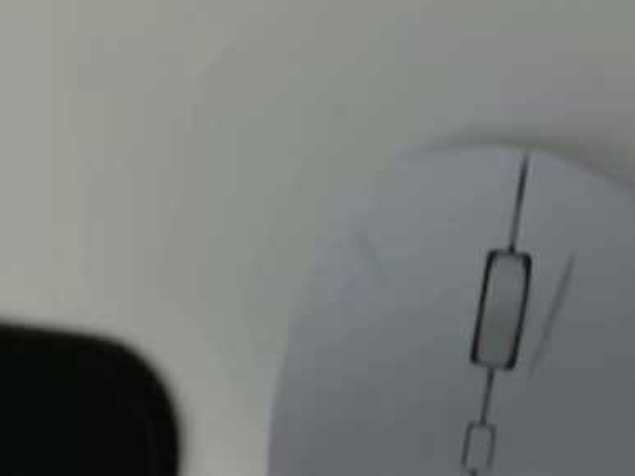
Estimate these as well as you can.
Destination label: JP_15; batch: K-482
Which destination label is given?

It is JP_15

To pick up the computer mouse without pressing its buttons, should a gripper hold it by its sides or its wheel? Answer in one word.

Sides

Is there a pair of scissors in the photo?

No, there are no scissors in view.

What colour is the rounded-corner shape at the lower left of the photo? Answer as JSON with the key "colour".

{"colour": "black"}

Tell me how far into the scene the point at (x=348, y=287) sits, measured from the camera. In inches, please. Reply in plain English.

In camera coordinates, the point at (x=348, y=287) has a depth of 6.2 inches.

